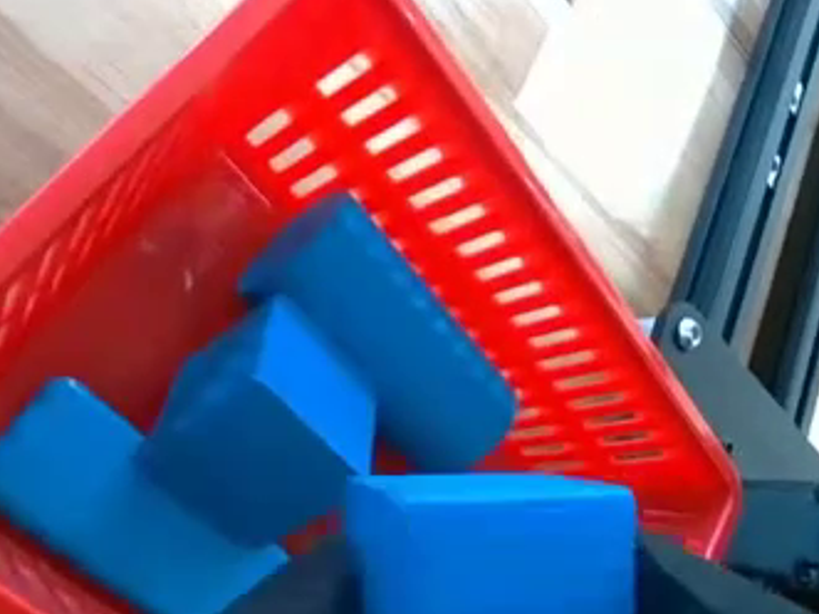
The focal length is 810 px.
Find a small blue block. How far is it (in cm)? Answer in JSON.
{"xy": [491, 553], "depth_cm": 9.0}
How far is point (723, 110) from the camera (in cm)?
30.4
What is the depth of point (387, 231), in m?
0.172
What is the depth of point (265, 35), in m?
0.123
